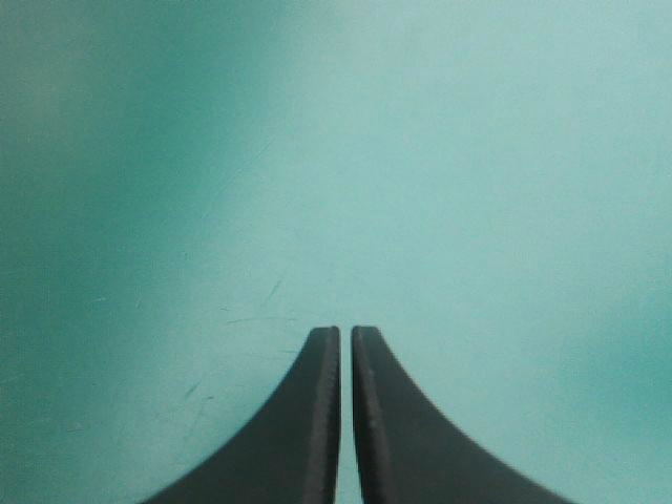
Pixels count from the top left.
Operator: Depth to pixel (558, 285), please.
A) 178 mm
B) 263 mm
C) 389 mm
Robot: C
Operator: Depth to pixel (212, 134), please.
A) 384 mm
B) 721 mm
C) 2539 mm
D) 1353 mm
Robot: A
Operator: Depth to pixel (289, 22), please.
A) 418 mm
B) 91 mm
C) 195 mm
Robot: A
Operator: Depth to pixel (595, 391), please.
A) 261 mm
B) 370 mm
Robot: B
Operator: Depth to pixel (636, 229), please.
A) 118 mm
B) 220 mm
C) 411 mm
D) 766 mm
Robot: C
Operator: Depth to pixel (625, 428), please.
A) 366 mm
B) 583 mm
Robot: A
